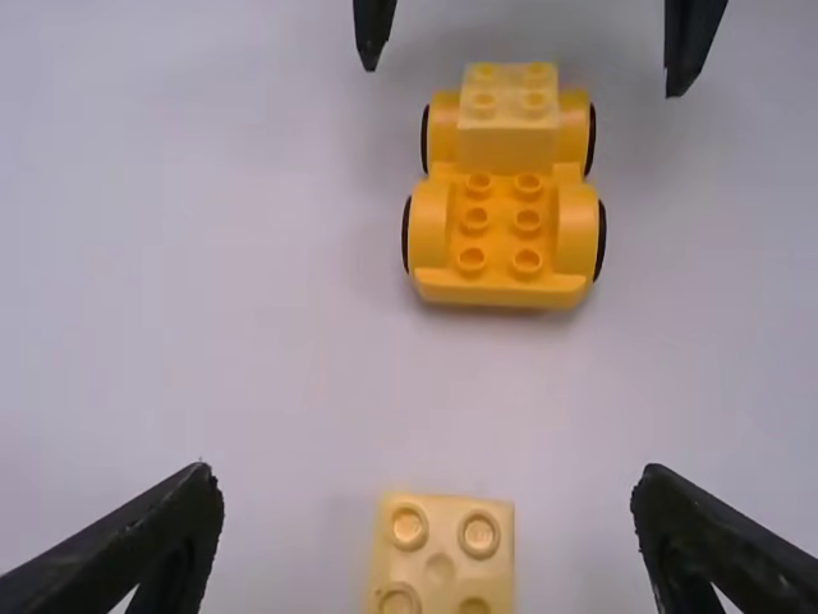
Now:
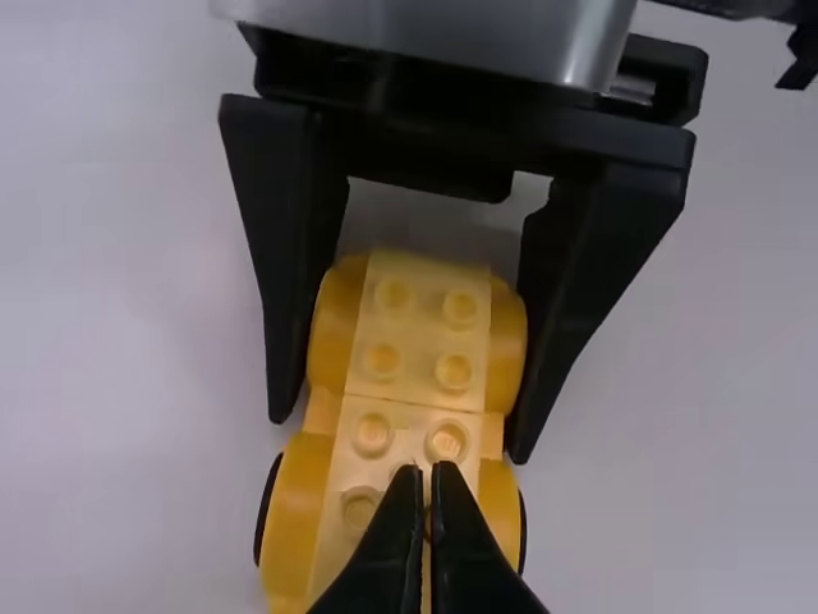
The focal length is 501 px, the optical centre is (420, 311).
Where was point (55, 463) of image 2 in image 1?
[267, 220]
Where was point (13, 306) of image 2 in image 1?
[232, 148]
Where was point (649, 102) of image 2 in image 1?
out of view
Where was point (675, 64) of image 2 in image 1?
moved
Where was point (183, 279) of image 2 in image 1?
[336, 123]
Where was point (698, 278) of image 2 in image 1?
[739, 77]
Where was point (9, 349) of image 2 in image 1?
[233, 169]
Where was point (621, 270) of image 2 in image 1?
moved
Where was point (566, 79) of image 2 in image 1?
out of view
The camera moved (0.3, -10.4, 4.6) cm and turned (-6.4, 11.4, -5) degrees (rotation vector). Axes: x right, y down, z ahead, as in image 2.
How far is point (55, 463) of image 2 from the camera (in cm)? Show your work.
In image 1: (267, 220)
Lens distortion: small
Corrected for the turn = (267, 220) rotated by (6.4, -11.4, 5) degrees = (155, 131)
Shift in y = 131 - 463 = -332 px
Pixels from centre = 131 - 311 = -180 px
Depth = (focal length * move down - pixels from centre * move ahead) / shift = (501 * (-10.4) - (-180) * 4.6) / (-332) = (-5210.4 - (-828)) / (-332) = -4382.4 / (-332) = 13.2 cm
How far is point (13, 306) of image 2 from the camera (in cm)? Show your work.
In image 1: (232, 148)
Lens distortion: small
Corrected for the turn = (232, 148) rotated by (6.4, -11.4, 5) degrees = (115, 39)
Shift in y = 39 - 306 = -267 px
Pixels from centre = 39 - 311 = -272 px
Depth = (focal length * move down - pixels from centre * move ahead) / shift = (501 * (-10.4) - (-272) * 4.6) / (-267) = (-5210.4 - (-1251.2)) / (-267) = -3959.2 / (-267) = 14.8 cm
